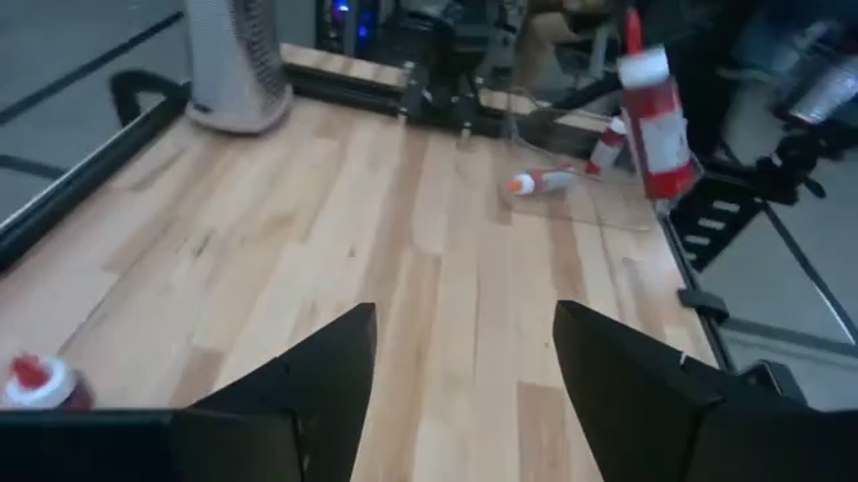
Question: From the camera's viewpoint, should the bottle at <46, 386> be moved left or right to close the sideways gap to the white cap at <645, 67>?
Options: right | left
Answer: right

Question: Which edge of the image, left or right, should be trimmed inward to remove the white cap at <645, 67> while keeping the bottle at <46, 386>?
Options: right | left
Answer: right

Question: If you convert top-origin pixel y to y-up coordinates using y' = height - y, which has the larger y', the white cap at <645, 67> or the bottle at <46, 386>?
Options: the white cap | the bottle
Answer: the white cap

